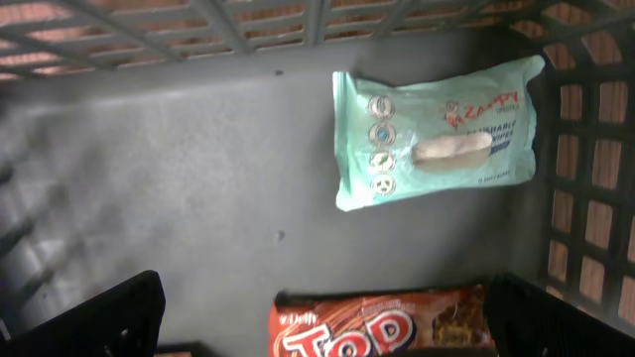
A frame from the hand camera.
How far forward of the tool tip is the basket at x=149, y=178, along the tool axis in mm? 111
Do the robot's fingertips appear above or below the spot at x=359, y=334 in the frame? above
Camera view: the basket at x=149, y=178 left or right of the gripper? left
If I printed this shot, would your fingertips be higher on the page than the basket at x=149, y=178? no
